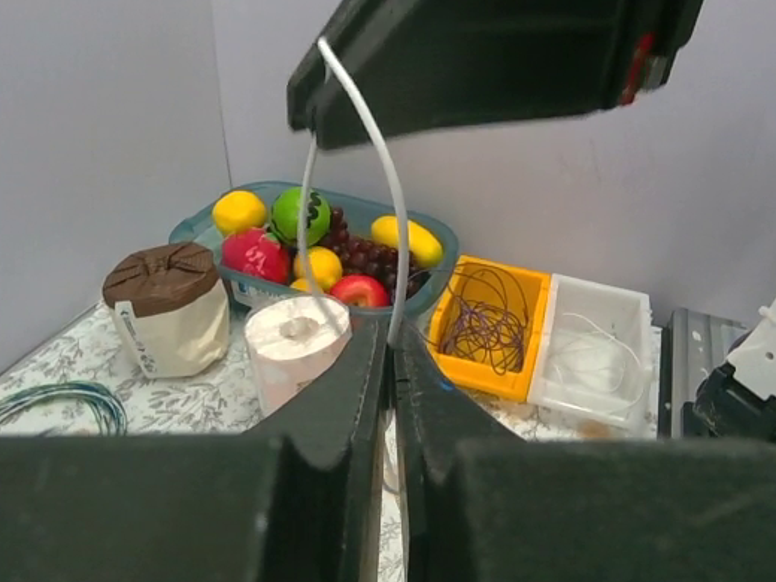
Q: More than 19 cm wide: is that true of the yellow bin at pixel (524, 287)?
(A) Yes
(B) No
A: B
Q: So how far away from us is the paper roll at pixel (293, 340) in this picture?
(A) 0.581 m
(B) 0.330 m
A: A
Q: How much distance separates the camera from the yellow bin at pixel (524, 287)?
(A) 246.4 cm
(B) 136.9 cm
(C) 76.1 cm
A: C
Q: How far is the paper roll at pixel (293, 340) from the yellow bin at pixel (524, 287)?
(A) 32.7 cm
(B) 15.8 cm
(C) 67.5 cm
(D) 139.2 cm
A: A
